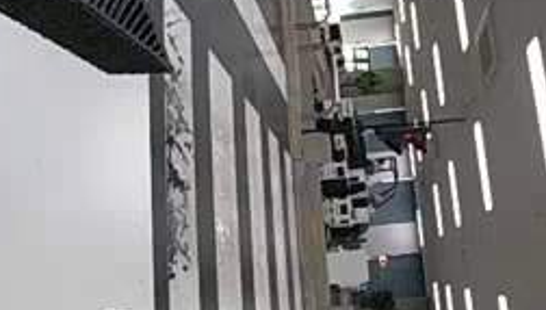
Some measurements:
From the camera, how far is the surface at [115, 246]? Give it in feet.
1.8 feet or so.
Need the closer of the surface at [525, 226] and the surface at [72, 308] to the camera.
The surface at [72, 308] is nearer.
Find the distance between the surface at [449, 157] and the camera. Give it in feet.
Depth: 27.7 feet.
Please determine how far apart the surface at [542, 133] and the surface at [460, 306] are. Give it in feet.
The distance is about 18.9 feet.
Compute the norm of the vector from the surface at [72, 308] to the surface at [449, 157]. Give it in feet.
It comes to 28.5 feet.
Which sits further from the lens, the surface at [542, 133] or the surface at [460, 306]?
That would be the surface at [460, 306].
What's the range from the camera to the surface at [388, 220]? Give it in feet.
The depth is 42.0 feet.
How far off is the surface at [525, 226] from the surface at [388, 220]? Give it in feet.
~27.0 feet
